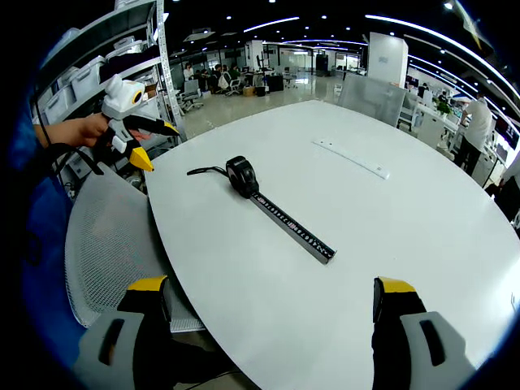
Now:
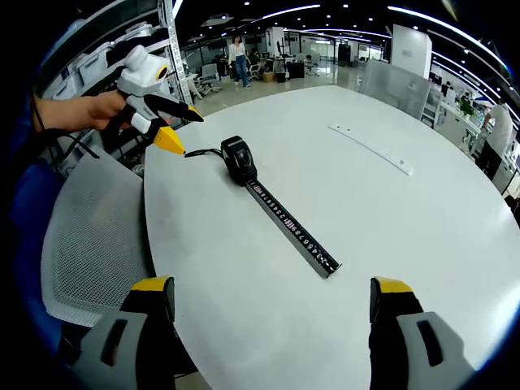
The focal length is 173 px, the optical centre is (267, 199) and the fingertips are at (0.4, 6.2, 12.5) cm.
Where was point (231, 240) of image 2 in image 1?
[245, 243]
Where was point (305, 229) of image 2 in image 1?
[304, 228]
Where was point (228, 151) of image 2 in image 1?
[235, 169]
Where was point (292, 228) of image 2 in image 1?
[294, 229]
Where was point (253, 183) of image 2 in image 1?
[256, 195]
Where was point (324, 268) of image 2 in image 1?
[324, 256]
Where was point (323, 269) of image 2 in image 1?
[323, 256]
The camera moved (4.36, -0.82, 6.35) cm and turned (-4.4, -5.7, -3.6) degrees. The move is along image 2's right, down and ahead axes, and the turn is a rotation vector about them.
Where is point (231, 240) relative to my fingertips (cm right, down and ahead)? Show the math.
Same point in image 1: (245, 243)
Lens distortion: small
Without the rotation = (245, 243) rotated by (4.4, 5.7, 3.6) degrees = (260, 228)
Disparity in x = 260 - 231 = 29 px
Pixels from centre = 260 - 267 = -7 px
Depth = (focal length × move right - pixels from centre × move ahead) / disparity = (173 × 4.36 - (-7) × 6.35) / 29 = (754.28 - (-44.45)) / 29 = 798.73 / 29 = 27.5 cm
Right of the camera ≈ -5.8 cm
Down from the camera ≈ 6.7 cm
Offset = (right, down, depth) - fingertips = (-5.8, 6.7, 27.5) - (0.4, 6.2, 12.5) = (-6.2, 0.5, 15.0) cm
Is that point where the fingertips would close? no
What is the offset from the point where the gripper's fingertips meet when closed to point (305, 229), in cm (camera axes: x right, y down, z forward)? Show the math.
Same point in image 1: (304, 228)
Lens distortion: too large to triangulate
Estimated depth ≈ 25.5 cm
Right of the camera ≈ 5.8 cm
Down from the camera ≈ 4.6 cm
Offset = (right, down, depth) - fingertips = (5.8, 4.6, 25.5) - (0.4, 6.2, 12.5) = (5.4, -1.6, 13.0) cm
Is that point where the fingertips would close? no
